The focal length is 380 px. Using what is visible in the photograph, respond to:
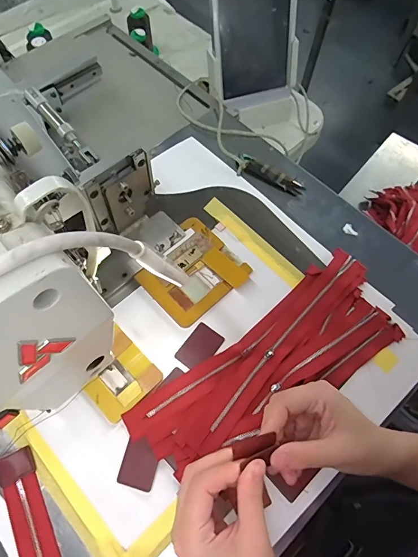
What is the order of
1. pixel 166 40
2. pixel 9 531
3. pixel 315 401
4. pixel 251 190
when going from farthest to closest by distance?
pixel 166 40
pixel 251 190
pixel 9 531
pixel 315 401

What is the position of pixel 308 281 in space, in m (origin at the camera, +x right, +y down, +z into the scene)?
(0.121, 0.004, 0.470)

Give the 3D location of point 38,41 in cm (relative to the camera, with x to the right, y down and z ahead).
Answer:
(-31.5, -43.7, 68.3)

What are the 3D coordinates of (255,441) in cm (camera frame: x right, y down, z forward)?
(3.6, 12.5, 29.3)

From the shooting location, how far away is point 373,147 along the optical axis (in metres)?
1.727

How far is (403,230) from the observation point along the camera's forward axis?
0.710 metres

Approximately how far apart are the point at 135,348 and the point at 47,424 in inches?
4.62

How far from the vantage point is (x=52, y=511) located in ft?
1.159

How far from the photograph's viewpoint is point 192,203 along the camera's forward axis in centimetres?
51.4

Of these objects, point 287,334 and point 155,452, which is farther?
point 287,334

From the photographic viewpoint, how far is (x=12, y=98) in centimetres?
44.4

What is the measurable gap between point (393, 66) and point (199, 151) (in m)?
1.938

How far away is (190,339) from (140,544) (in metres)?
0.199

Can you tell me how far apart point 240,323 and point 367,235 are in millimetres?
209

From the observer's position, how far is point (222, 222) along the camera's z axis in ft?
1.638

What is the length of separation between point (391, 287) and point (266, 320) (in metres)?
0.165

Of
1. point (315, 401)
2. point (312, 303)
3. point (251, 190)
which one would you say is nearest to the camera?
point (315, 401)

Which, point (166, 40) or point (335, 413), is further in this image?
point (166, 40)

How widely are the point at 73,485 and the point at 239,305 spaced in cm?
25.4

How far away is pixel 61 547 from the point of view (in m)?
0.343

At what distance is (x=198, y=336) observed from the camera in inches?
17.07

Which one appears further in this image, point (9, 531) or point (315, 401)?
point (9, 531)

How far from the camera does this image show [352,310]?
451mm
